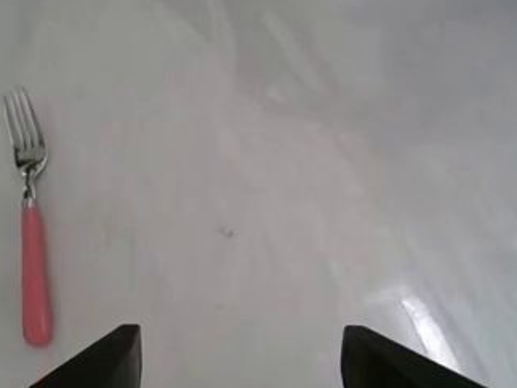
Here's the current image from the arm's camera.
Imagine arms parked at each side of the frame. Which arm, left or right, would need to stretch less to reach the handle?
left
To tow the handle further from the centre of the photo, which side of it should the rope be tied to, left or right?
left
